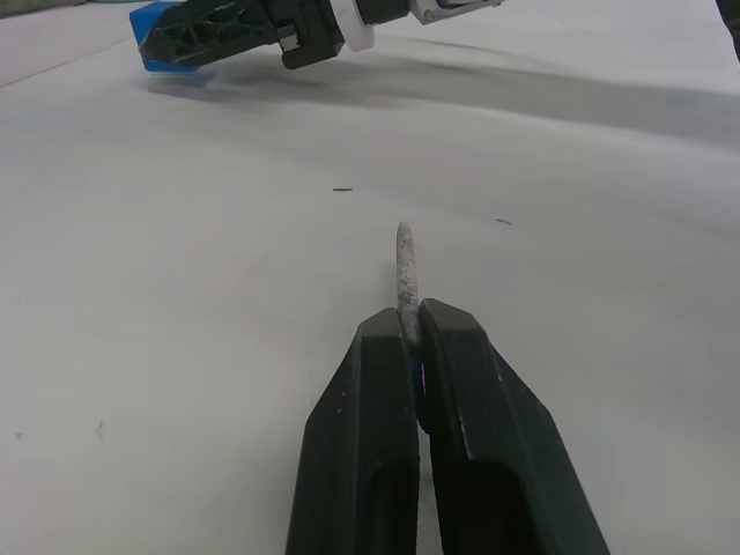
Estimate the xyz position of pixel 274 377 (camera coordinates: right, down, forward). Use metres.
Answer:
(-0.024, 0.025, 0.114)

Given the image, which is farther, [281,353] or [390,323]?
[281,353]

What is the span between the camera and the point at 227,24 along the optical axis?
21.9 cm

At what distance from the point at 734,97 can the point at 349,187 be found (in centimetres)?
22.7

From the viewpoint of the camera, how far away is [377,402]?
0.209 feet

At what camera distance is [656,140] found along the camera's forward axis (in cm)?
21.2

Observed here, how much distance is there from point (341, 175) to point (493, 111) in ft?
0.324

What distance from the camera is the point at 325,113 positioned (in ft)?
0.764

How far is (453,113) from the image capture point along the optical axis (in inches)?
9.18

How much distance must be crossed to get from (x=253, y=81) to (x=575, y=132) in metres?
0.178

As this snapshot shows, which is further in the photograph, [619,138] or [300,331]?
[619,138]

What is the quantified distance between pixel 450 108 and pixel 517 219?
0.326 feet

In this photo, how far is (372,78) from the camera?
0.269m

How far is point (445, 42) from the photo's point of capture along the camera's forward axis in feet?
1.044

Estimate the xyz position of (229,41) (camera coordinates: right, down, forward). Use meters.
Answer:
(-0.069, -0.117, 0.224)

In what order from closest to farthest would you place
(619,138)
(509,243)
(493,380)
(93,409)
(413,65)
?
(493,380) < (93,409) < (509,243) < (619,138) < (413,65)

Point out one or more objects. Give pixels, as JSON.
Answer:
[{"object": "lace", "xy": [404, 267]}]

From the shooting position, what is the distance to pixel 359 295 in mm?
136
